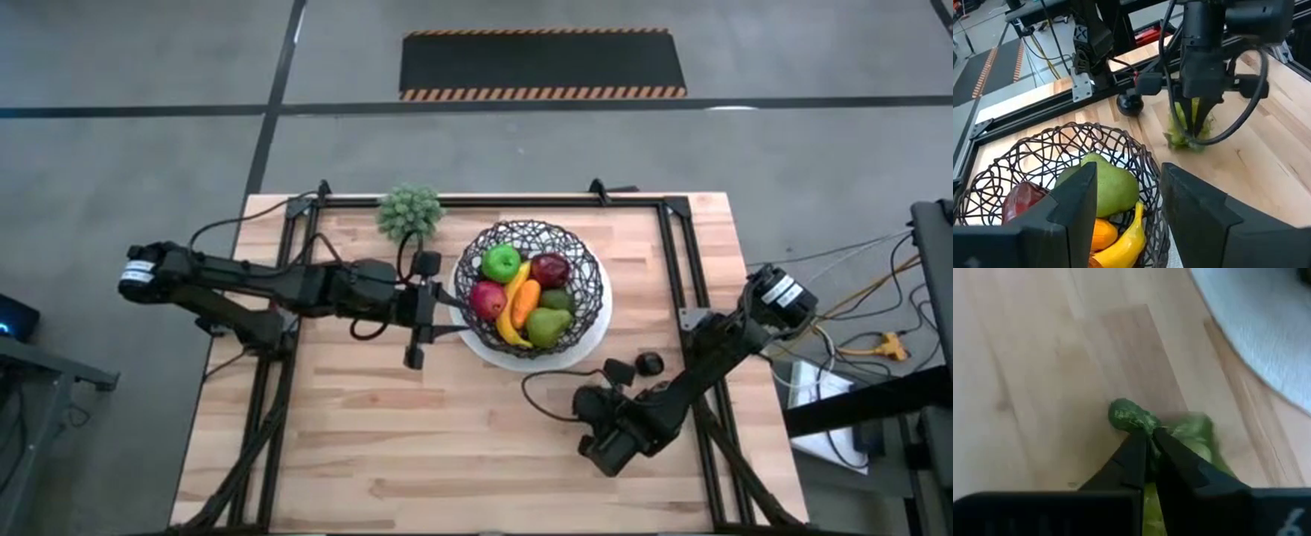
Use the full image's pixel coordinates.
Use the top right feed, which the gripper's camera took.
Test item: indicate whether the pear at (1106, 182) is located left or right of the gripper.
Left.
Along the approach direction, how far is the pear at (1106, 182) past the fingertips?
~18.8 centimeters.
